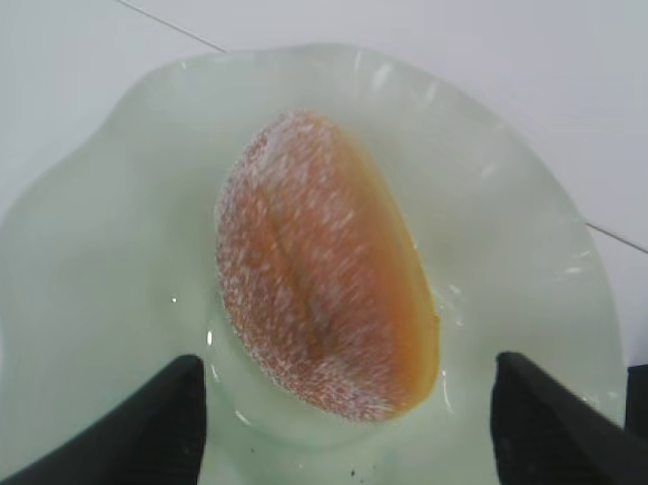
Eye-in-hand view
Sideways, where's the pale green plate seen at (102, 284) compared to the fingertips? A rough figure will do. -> Left: 91 mm
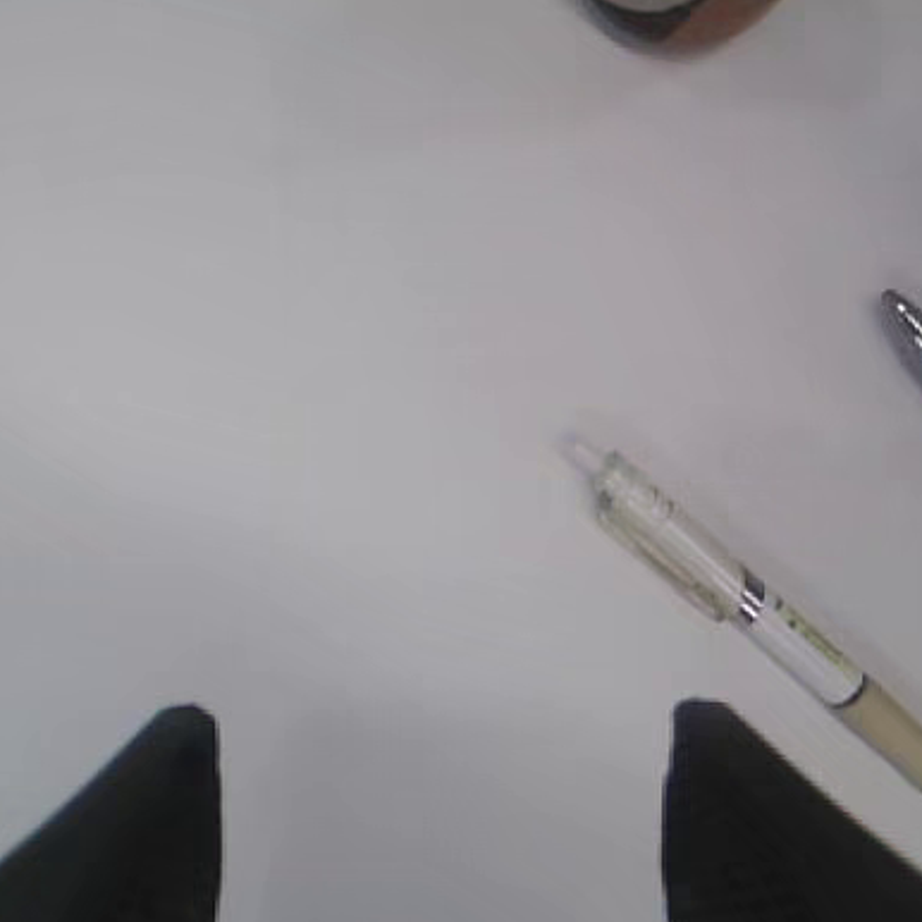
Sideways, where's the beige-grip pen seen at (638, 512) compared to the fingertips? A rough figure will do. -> Right: 49 mm
